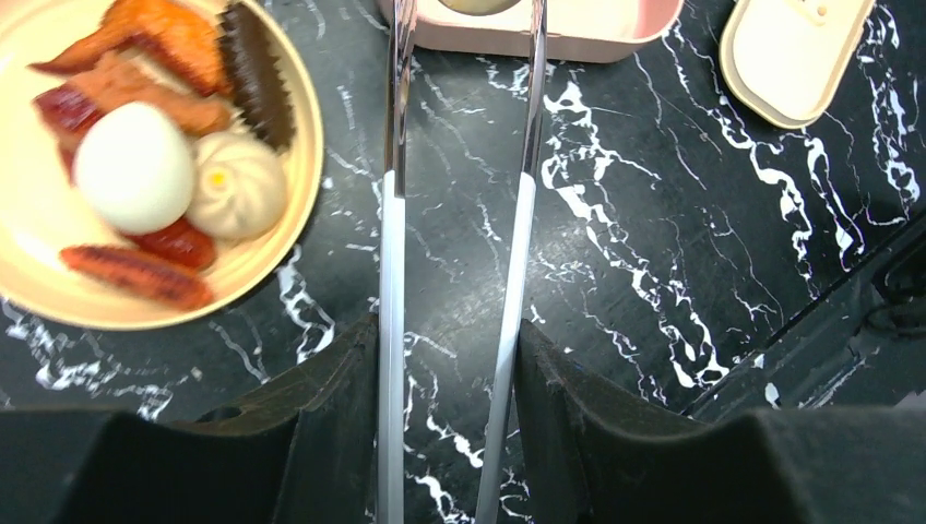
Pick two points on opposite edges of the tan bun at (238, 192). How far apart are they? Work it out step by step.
Real size ≈ 5.8 cm
Edge pixels: (233, 239), (246, 134)
Size in pixels = sqrt((246 - 233)^2 + (239 - 134)^2) = 106 px
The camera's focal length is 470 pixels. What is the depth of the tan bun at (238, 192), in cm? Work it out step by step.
Distance from the camera = focal length * real size / size in pixels = 470 * 5.8 / 106 = 25.7 cm
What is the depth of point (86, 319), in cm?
24.3
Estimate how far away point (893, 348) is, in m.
0.394
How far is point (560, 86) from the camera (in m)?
0.321
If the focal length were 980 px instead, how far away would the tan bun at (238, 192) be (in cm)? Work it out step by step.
Distance from the camera = focal length * real size / size in pixels = 980 * 5.8 / 106 = 53.6 cm
